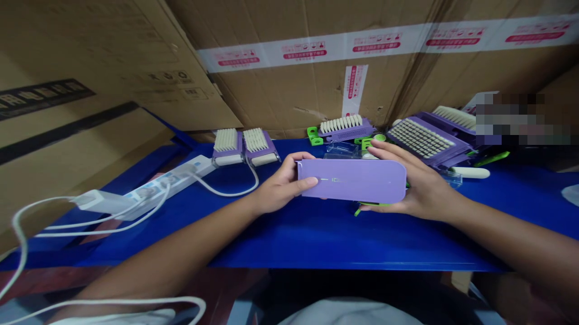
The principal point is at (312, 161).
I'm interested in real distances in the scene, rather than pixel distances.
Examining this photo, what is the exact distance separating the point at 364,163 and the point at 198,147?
0.537 metres

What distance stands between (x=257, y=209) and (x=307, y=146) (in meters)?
0.259

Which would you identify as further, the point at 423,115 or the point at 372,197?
the point at 423,115

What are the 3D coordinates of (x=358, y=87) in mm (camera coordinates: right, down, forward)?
(106, -228, 331)

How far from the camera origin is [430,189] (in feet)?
0.544

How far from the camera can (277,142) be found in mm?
442

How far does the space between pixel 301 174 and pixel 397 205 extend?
139 millimetres

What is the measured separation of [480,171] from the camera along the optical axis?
0.290 m

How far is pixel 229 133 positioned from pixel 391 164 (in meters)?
0.415

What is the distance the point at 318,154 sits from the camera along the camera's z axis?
0.383m

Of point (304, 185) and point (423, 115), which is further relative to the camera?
point (423, 115)

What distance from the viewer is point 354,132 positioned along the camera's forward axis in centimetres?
37.0

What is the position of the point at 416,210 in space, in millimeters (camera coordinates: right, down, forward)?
(131, 82, 182)

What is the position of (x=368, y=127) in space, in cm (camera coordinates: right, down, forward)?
(14.0, -11.6, 36.2)

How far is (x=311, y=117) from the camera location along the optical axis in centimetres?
40.3

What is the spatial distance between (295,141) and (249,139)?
0.130 meters

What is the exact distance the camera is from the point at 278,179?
0.207 m

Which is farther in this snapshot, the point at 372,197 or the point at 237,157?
the point at 237,157

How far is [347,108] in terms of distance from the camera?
0.382 m

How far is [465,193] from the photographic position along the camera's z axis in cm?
30.7

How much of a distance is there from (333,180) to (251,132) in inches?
12.37
